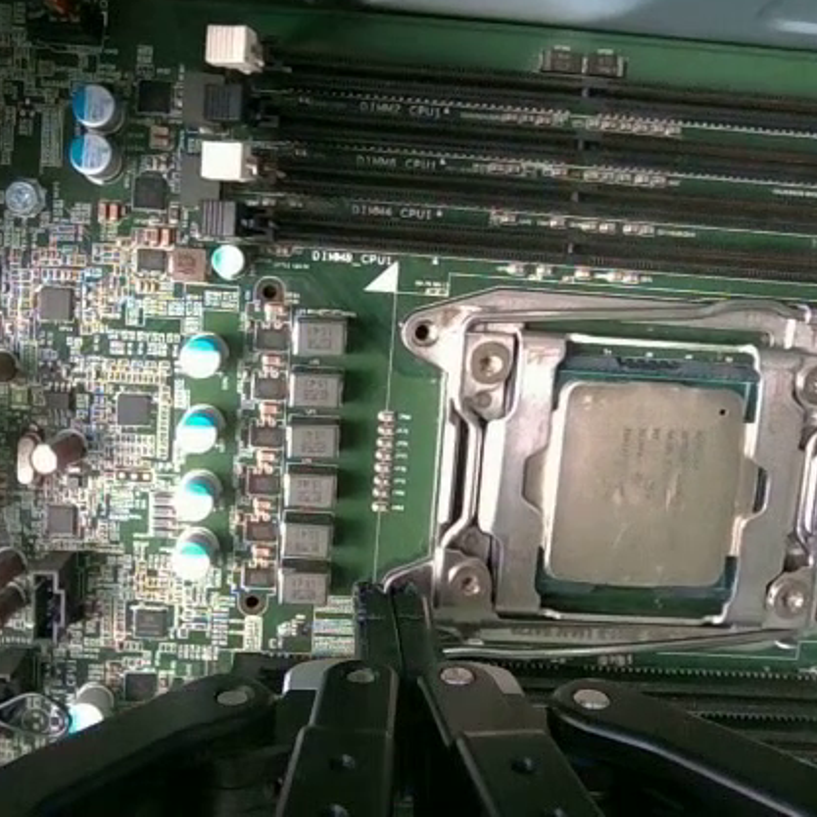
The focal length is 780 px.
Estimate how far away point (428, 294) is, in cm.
16.4
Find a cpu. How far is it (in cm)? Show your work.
Position in the image: (647, 486)
Edge pixels: (636, 587), (648, 383)
Apparent size = sqrt((648 - 636)^2 + (587 - 383)^2) = 204 px
Actual size ≈ 4.4 cm
Distance from the camera = focal length * actual size / apparent size = 780 * 4.4 / 204 = 16.8 cm
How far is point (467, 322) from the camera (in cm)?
16.1
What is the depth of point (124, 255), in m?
0.161
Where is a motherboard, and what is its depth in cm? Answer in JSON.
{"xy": [118, 367], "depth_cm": 16.3}
